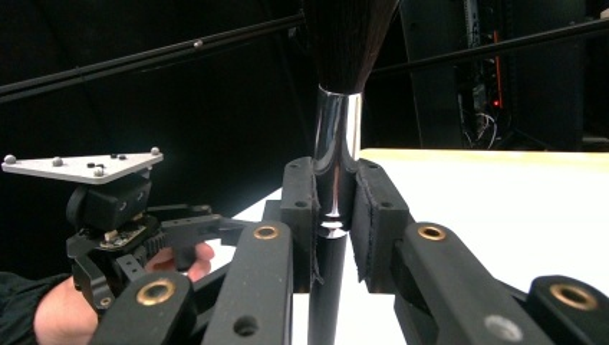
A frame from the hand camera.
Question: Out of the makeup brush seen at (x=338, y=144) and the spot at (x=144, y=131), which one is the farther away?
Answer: The spot at (x=144, y=131).

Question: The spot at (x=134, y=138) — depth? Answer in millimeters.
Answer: 1011 mm.

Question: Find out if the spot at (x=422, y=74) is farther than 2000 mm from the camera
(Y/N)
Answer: N.

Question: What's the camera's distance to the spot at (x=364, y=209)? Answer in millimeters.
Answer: 84 mm.

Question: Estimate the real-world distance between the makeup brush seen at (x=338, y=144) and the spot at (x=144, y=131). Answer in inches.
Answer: 42.9 in.

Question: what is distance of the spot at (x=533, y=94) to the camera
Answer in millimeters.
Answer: 1517 mm.

